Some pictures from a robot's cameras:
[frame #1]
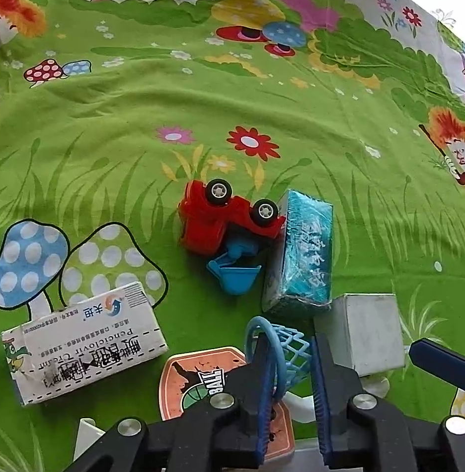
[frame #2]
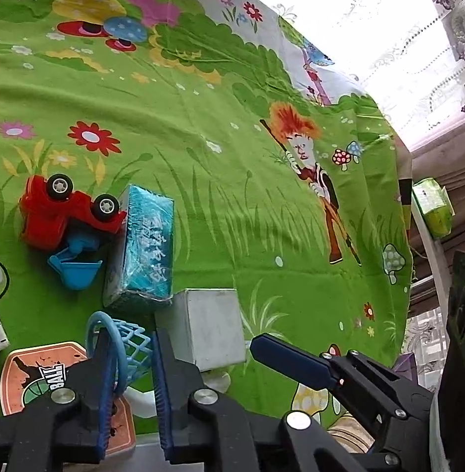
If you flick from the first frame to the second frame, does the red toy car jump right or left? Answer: left
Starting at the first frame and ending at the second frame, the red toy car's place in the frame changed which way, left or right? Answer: left
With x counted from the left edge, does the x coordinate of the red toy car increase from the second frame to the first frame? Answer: yes
